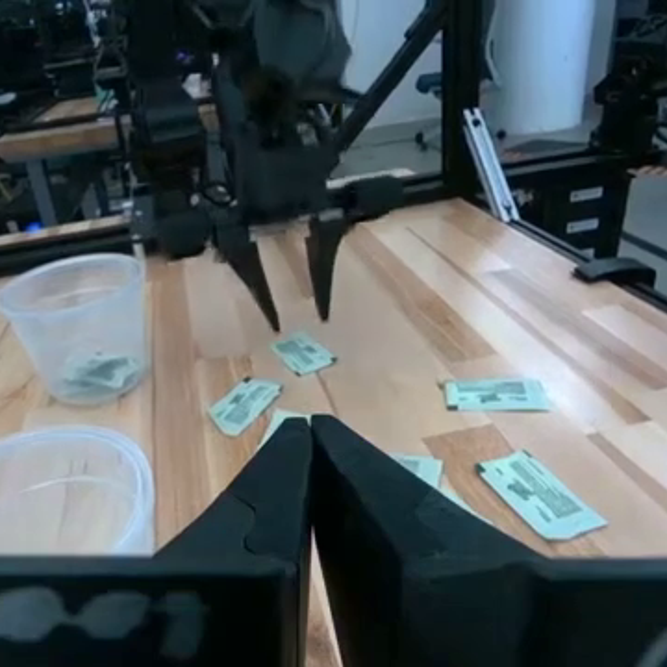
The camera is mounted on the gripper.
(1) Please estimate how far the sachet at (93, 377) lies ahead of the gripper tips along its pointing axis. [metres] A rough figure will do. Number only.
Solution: 0.31
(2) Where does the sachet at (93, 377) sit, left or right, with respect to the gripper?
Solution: left
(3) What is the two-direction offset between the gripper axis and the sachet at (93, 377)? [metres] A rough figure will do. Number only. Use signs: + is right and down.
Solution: (-0.13, 0.12)
